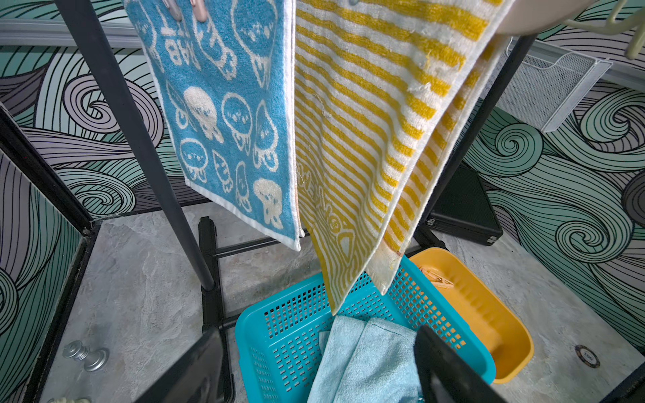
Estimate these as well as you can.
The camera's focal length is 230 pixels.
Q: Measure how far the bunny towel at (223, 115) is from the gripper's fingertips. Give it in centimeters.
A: 25.2
